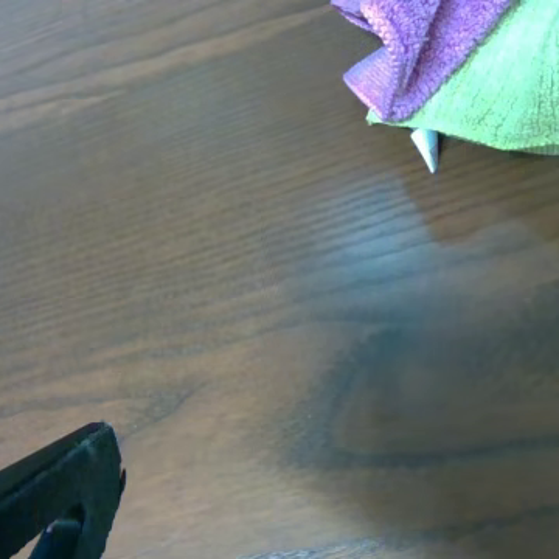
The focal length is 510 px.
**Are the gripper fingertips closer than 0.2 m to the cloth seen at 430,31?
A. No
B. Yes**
B. Yes

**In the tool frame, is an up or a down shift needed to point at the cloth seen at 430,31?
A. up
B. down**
A. up

